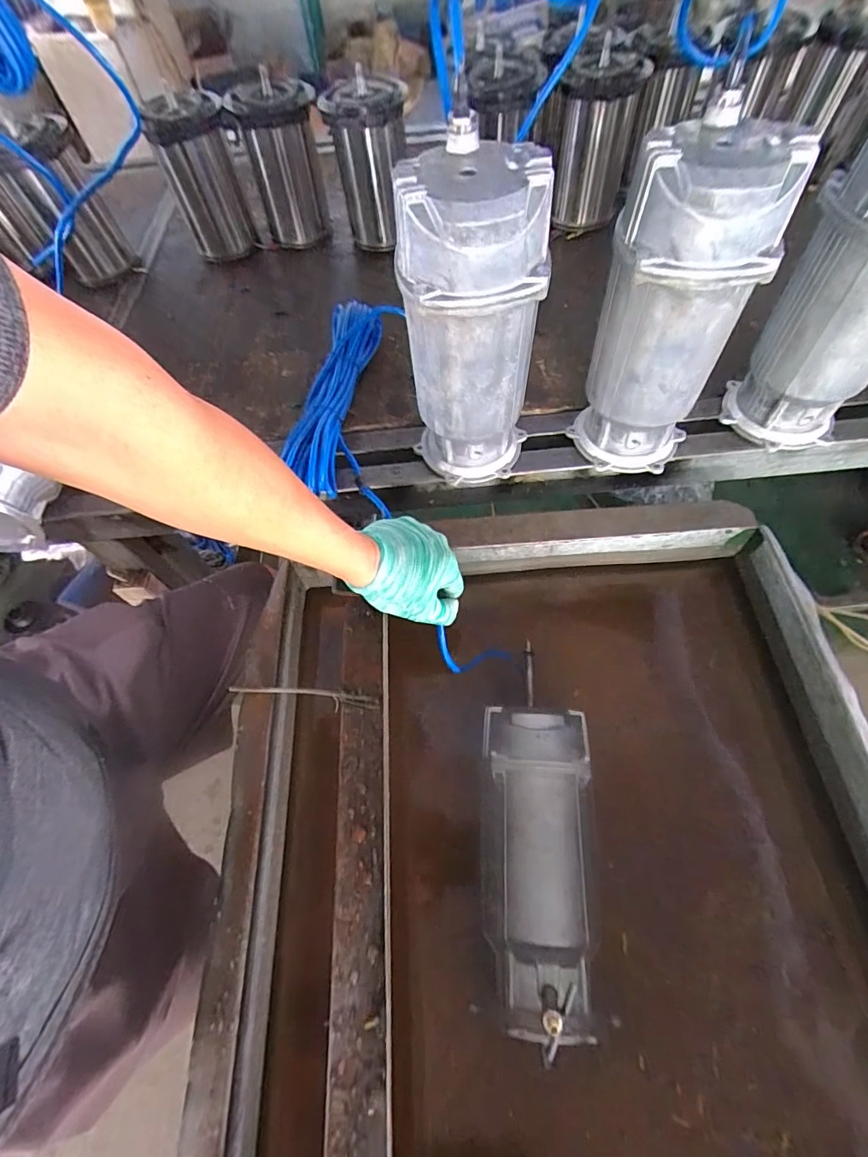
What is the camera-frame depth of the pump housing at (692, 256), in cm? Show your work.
Opposite edges: (738, 88), (605, 469)
Actual size parallel to the image plane ≈ 40.7 cm
Apparent size = √((738 − 605)² + (469 − 88)²) = 404 px
Focal length ≈ 470 px
Depth = focal length × actual size / apparent size = 470 × 40.7 / 404 = 47.3 cm
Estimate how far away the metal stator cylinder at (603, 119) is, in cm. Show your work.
Opposite edges: (610, 31), (555, 230)
Actual size parallel to the image plane ≈ 33.6 cm
Apparent size = √((610 − 555)² + (230 − 31)²) = 206 px
Depth = focal length × actual size / apparent size = 470 × 33.6 / 206 = 76.7 cm
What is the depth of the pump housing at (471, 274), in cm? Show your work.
Opposite edges: (471, 109), (471, 482)
Actual size parallel to the image plane ≈ 38.0 cm
Apparent size = 482 − 109 = 373 px
Depth = focal length × actual size / apparent size = 470 × 38.0 / 373 = 47.9 cm
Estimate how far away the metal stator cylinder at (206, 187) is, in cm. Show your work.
Opposite edges: (171, 92), (247, 257)
Actual size parallel to the image plane ≈ 31.6 cm
Apparent size = √((247 − 171)² + (257 − 92)²) = 182 px
Depth = focal length × actual size / apparent size = 470 × 31.6 / 182 = 81.6 cm
